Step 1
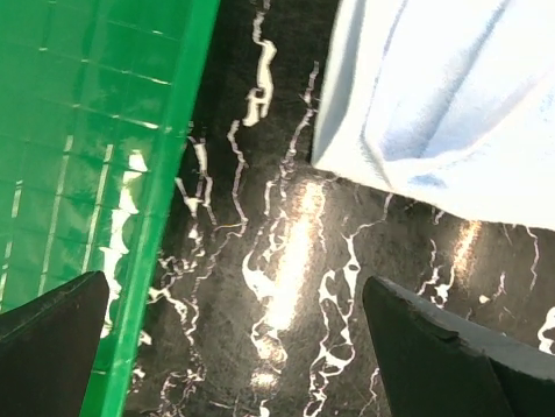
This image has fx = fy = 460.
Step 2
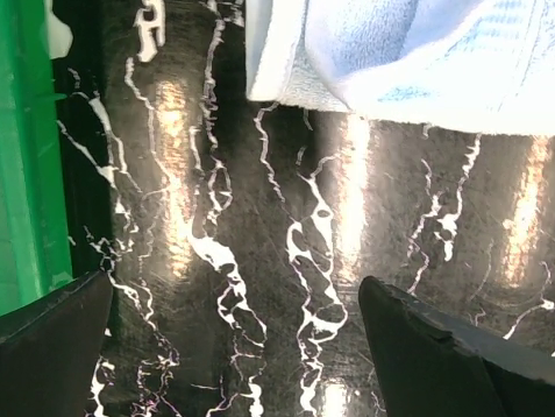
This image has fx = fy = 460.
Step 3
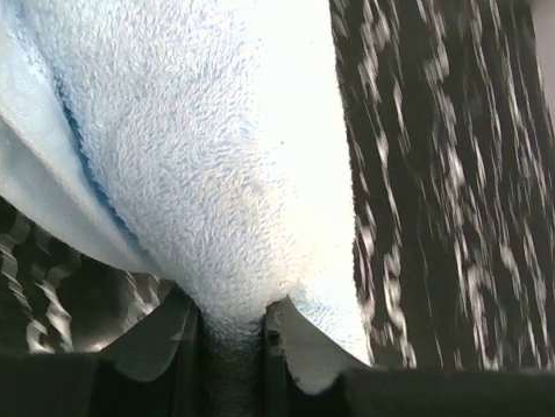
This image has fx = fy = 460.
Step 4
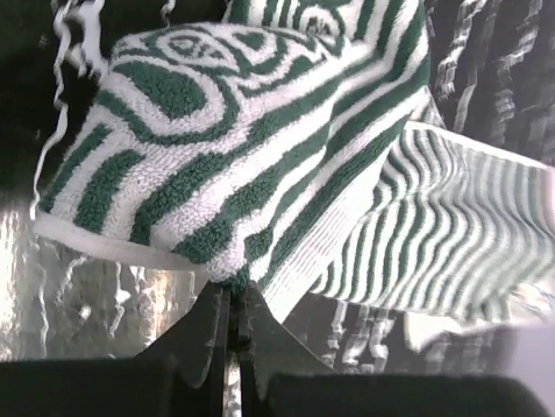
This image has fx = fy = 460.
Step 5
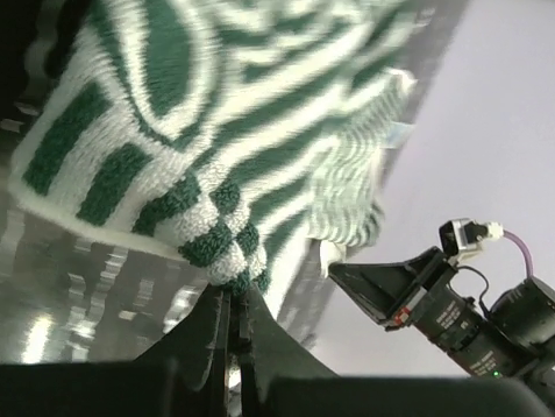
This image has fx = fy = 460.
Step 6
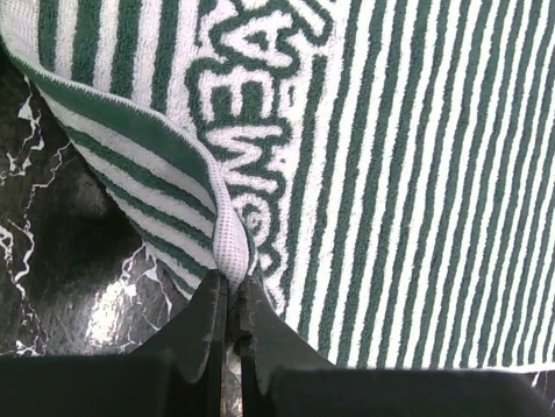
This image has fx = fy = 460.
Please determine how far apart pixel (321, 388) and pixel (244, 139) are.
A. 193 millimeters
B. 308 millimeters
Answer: A. 193 millimeters
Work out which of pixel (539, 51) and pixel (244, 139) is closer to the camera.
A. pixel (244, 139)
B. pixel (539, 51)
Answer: A. pixel (244, 139)
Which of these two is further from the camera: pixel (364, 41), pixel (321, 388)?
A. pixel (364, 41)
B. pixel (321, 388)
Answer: A. pixel (364, 41)
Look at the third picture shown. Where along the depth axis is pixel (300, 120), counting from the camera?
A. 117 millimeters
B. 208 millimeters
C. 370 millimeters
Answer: A. 117 millimeters
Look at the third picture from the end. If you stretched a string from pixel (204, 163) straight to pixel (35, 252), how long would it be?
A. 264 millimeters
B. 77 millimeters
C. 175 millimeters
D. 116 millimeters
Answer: D. 116 millimeters
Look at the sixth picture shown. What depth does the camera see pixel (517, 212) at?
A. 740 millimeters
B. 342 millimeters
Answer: B. 342 millimeters
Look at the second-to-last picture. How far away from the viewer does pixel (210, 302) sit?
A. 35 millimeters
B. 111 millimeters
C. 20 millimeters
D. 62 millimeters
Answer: B. 111 millimeters
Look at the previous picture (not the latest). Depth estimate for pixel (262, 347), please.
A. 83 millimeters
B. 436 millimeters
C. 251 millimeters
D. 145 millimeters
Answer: A. 83 millimeters
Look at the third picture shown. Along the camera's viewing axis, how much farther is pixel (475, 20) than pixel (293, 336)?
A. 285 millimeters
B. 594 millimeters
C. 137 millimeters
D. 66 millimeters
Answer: B. 594 millimeters
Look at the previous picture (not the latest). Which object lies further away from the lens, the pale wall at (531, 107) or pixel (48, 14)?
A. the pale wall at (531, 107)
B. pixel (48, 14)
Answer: A. the pale wall at (531, 107)
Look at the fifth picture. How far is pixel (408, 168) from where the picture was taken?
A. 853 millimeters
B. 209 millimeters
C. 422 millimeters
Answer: A. 853 millimeters
